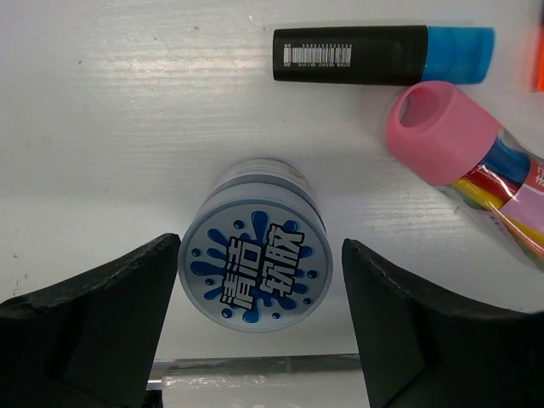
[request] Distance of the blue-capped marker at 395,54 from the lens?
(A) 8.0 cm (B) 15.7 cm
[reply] B
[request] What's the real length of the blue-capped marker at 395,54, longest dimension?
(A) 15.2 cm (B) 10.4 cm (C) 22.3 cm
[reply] B
